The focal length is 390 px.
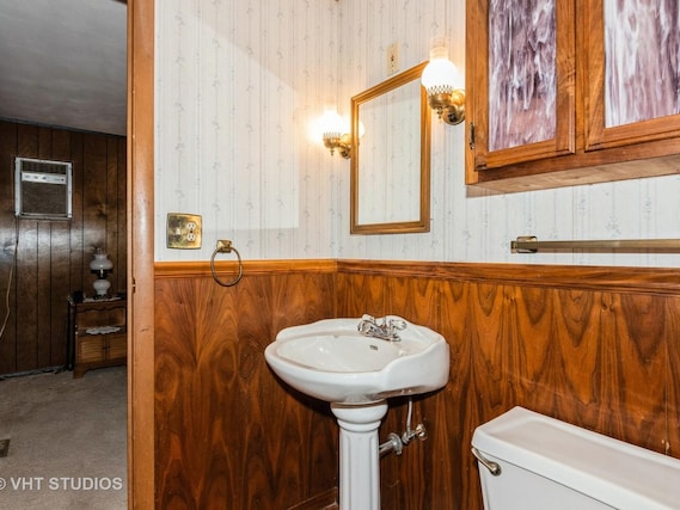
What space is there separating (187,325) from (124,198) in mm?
3213

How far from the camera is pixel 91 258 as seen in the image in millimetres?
3870

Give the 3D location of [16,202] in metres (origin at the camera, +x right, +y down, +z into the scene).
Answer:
(-2.90, -0.47, 3.49)

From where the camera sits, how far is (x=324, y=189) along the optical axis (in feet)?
6.06

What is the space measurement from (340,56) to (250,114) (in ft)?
1.98

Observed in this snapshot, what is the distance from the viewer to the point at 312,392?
1.13 m

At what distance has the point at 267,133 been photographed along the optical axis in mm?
1628

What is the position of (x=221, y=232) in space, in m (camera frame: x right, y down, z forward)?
(-0.45, -0.09, 1.50)

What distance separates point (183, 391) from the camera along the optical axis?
141cm

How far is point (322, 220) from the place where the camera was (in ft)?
6.05

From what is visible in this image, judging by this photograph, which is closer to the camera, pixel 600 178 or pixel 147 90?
pixel 600 178

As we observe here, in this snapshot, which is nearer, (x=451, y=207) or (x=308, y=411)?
(x=451, y=207)

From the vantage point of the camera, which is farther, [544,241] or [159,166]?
[159,166]

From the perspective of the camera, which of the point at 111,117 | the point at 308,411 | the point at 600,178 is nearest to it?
the point at 600,178

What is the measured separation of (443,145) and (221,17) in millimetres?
969

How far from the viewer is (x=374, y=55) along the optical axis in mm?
1712

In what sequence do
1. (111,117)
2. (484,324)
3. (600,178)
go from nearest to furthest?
(600,178)
(484,324)
(111,117)

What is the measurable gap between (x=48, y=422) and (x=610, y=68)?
341 cm

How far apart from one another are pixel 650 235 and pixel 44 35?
2907 mm

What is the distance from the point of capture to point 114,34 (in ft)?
7.11

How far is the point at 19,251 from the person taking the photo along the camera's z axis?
3536 mm

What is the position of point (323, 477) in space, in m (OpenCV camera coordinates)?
(-0.08, 1.01, 1.79)

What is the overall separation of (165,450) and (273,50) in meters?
1.60
